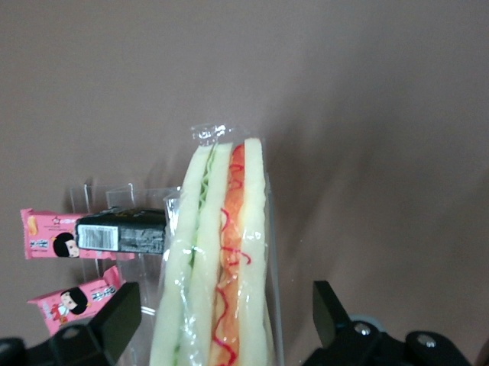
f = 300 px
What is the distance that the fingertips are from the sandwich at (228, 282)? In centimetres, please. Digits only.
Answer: 1.5
